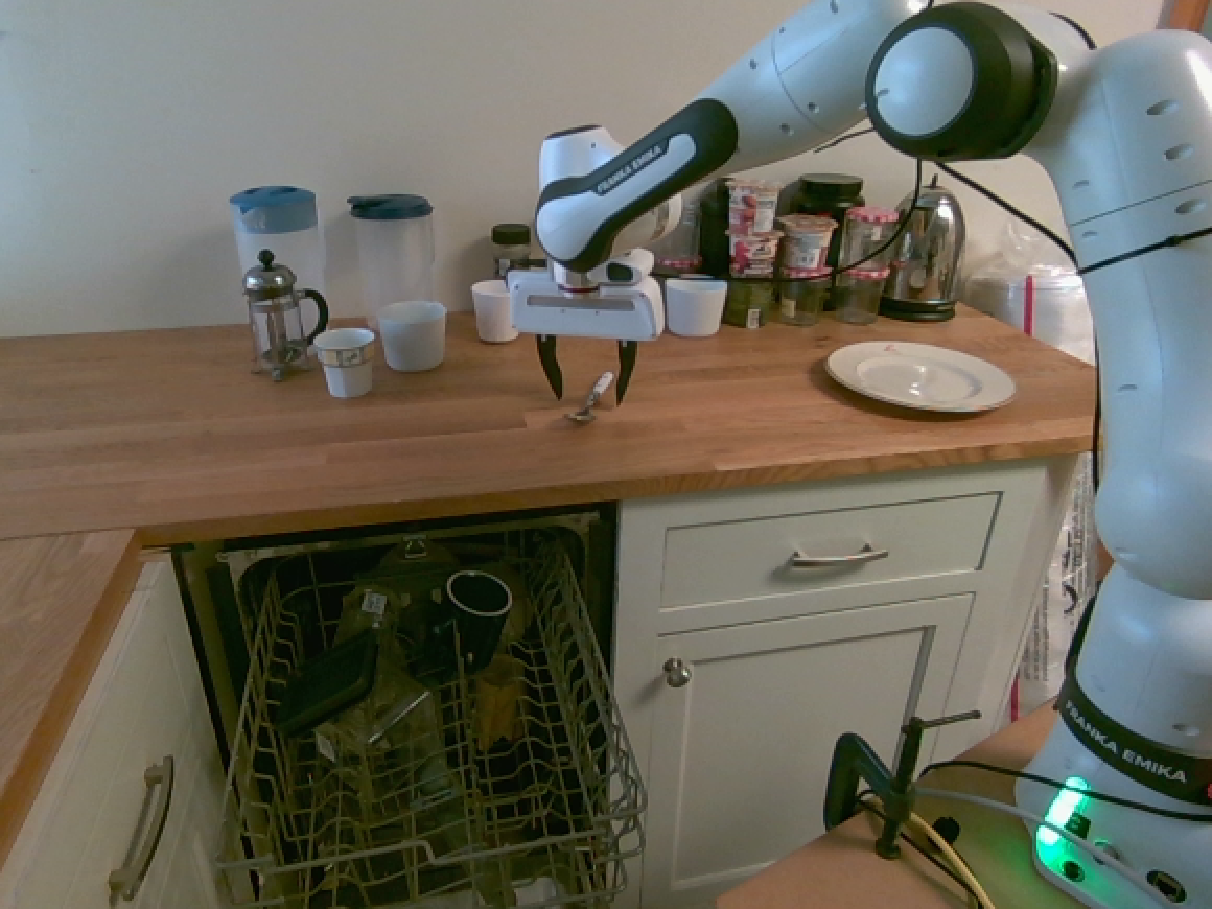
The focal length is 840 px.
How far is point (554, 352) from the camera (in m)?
1.096
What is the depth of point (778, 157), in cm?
75.2
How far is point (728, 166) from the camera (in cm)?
74.9
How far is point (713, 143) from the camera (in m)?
0.730
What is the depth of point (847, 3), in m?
0.644
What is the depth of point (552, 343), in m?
1.091
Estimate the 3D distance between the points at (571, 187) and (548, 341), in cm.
28.8
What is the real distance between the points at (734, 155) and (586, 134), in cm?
24.0
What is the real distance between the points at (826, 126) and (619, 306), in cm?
36.8
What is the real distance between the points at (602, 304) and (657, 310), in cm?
6.8
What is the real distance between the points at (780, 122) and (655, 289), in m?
0.321
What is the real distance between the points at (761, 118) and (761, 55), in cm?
5.2
